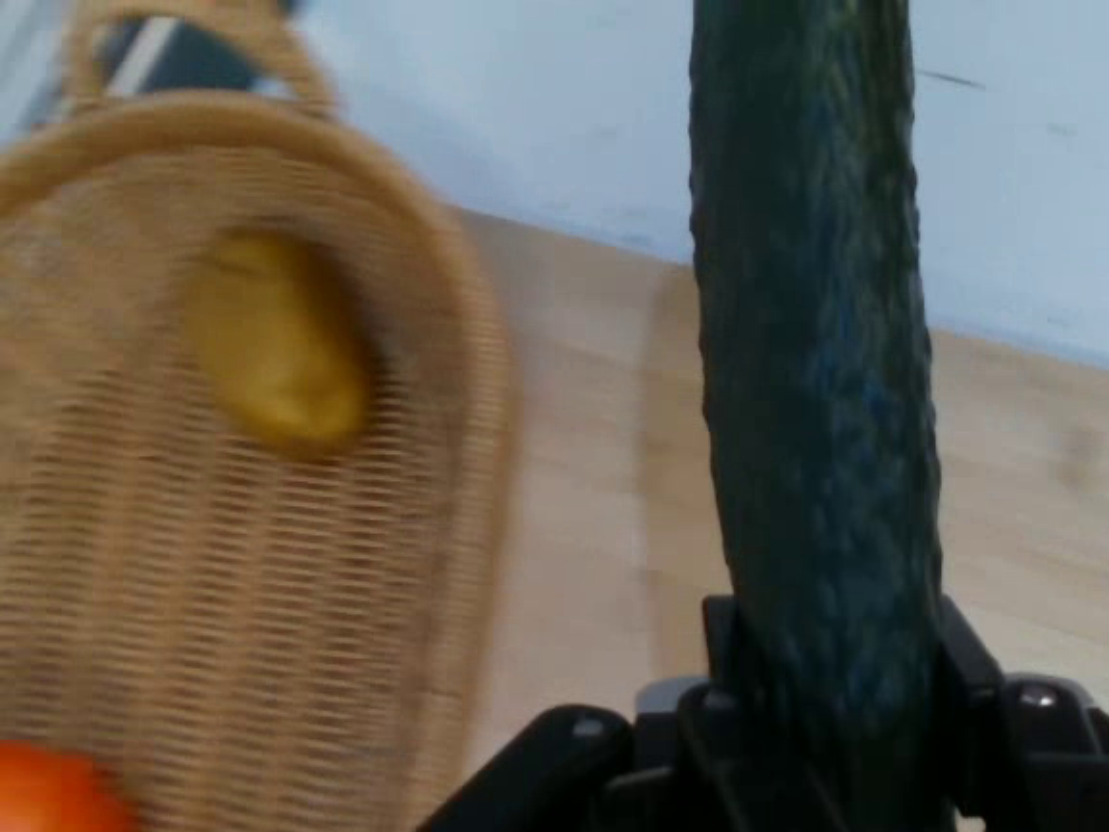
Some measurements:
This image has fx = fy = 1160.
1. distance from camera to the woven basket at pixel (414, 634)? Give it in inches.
16.4 in
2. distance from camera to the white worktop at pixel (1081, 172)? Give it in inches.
17.4 in
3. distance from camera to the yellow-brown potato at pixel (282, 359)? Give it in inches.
15.9 in
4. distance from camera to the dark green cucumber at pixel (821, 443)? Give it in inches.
5.7 in
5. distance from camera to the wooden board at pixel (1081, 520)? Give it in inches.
15.4 in
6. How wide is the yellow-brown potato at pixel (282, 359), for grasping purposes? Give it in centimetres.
5.8 cm
